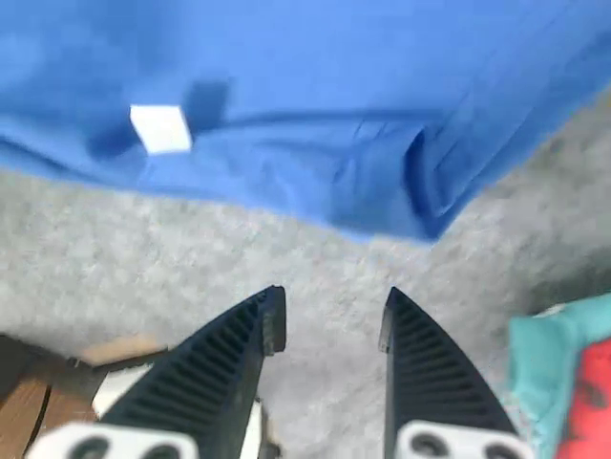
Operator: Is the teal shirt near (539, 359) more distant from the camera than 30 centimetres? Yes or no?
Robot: no
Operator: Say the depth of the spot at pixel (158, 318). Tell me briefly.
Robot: Close to 22.9 centimetres.
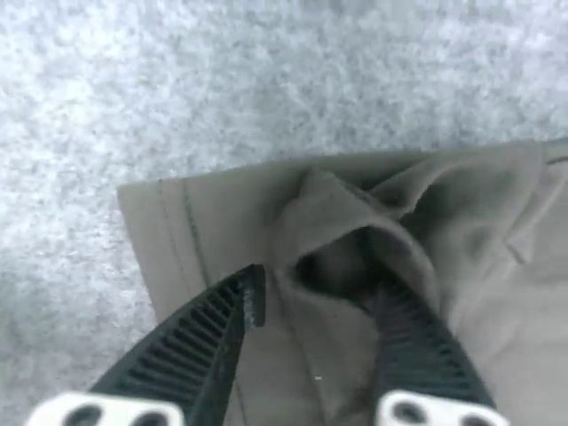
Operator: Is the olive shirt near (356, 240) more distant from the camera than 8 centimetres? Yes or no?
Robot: yes
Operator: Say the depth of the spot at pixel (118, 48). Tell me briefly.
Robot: Close to 10.4 centimetres.
